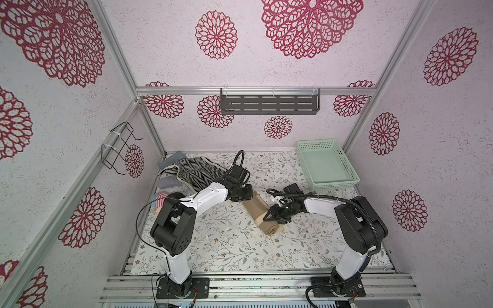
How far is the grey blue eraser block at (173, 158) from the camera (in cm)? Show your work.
Edge pixels: (162, 163), (184, 153)
Real size: about 14.6 cm
Size in the image = sqrt((184 - 162)^2 + (163 - 153)^2) = 24 px
Focal length: about 190 px
Distance from the camera = focal length * real size / size in the image = 190 * 14.6 / 24 = 115.6 cm
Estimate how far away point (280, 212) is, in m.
0.842
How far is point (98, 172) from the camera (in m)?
0.691
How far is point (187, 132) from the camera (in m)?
1.153
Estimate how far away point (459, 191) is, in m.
0.608
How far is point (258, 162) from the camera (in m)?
1.189
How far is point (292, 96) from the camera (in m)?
0.966
